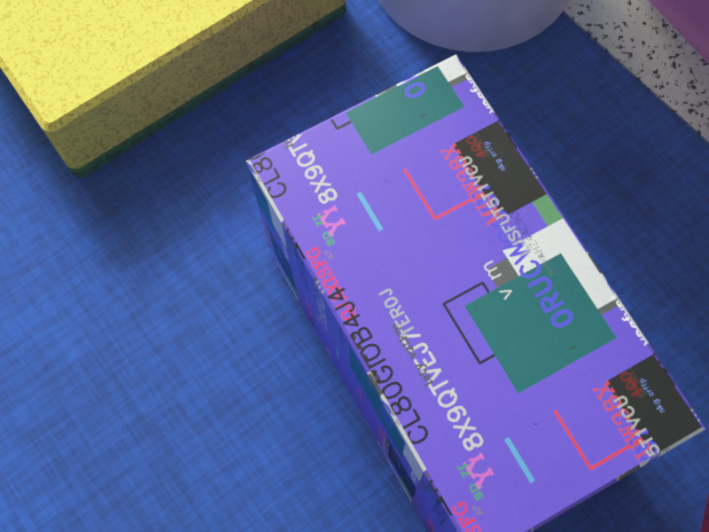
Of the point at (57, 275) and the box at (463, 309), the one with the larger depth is the point at (57, 275).
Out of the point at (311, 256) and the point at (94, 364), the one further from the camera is the point at (94, 364).
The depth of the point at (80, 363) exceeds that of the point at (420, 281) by 69 millimeters.
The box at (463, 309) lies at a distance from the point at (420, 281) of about 13 millimeters.
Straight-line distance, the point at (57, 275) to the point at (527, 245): 159 millimeters.
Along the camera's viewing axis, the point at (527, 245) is 259 millimeters out.
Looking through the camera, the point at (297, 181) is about 266 millimeters away.
